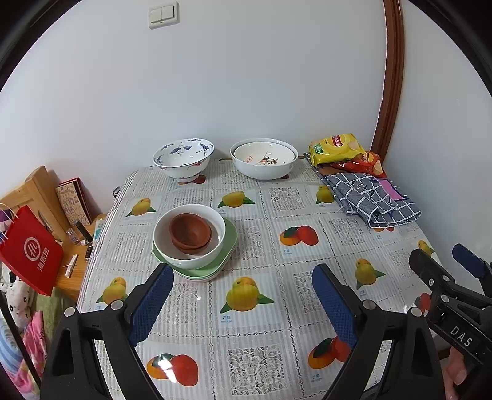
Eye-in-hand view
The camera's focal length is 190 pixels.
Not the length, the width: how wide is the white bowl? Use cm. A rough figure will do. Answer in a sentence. That'd be about 12 centimetres.
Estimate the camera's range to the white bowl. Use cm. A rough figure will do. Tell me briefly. Around 26 centimetres.
